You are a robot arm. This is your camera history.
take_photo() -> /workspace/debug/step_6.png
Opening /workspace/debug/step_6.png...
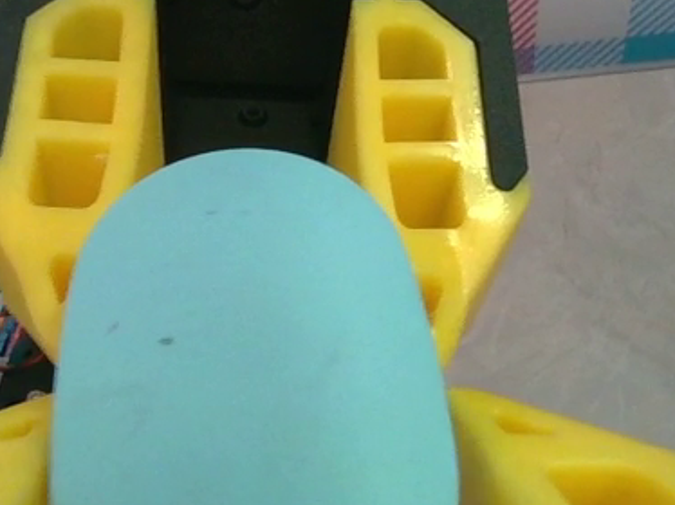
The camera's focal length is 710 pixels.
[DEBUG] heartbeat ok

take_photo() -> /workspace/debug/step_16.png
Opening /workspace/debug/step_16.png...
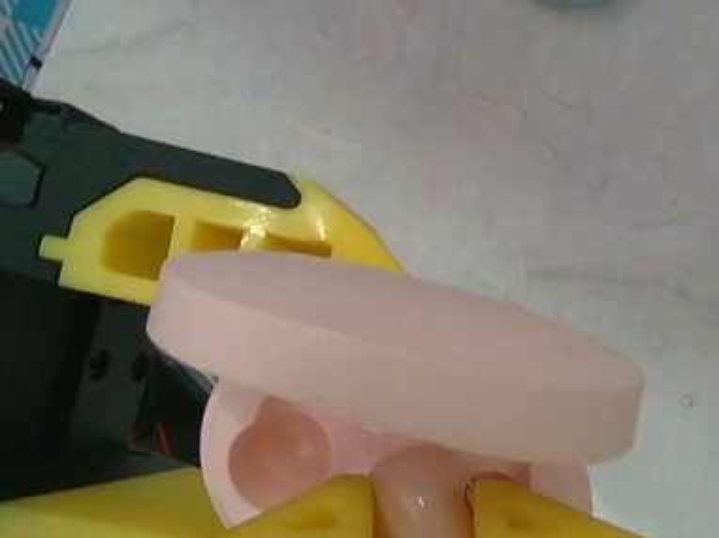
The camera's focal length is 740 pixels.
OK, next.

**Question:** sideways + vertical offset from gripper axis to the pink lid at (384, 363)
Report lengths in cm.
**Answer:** Left: 0.4 cm, then up: 3.1 cm

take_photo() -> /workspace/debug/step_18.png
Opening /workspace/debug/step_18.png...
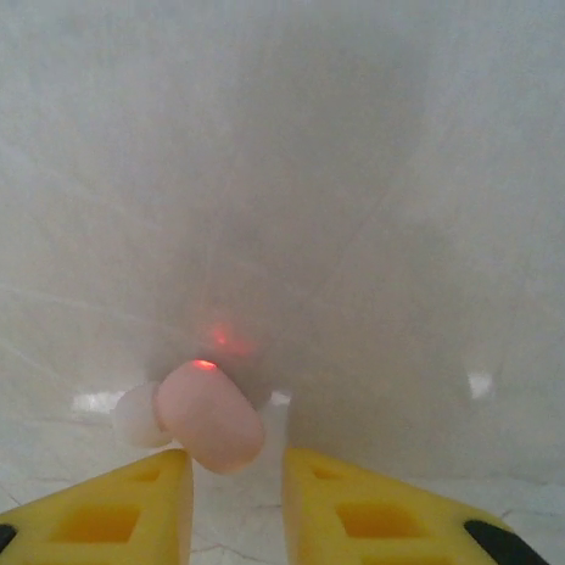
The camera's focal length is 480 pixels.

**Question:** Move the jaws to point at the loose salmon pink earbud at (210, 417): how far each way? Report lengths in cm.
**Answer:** Left: 0.5 cm, then up: 1.5 cm

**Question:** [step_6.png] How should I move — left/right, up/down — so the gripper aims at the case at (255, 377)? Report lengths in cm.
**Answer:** Left: 0.1 cm, then up: 2.3 cm

